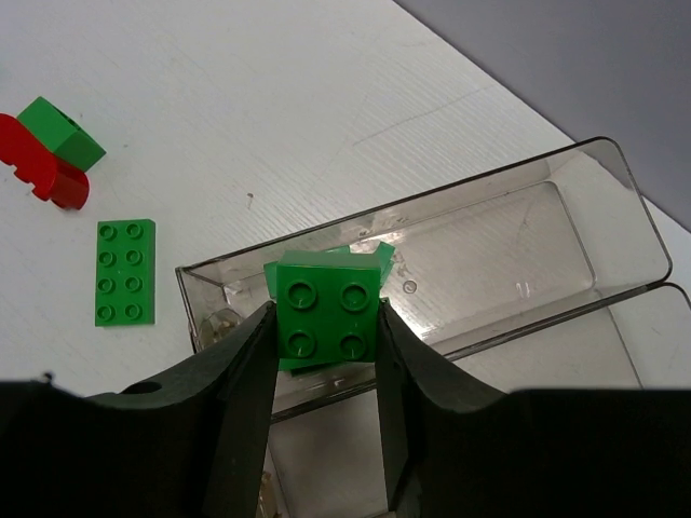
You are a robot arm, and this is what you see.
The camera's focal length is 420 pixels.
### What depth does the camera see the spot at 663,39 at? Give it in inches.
about 10.9 in

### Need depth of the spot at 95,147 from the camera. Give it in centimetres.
about 25.9 cm

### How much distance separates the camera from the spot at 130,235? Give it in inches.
about 9.8 in

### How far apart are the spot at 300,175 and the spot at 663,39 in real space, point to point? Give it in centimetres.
about 25.6 cm

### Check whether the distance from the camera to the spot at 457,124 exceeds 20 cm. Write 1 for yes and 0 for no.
1

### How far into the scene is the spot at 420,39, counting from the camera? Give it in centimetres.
about 28.6 cm

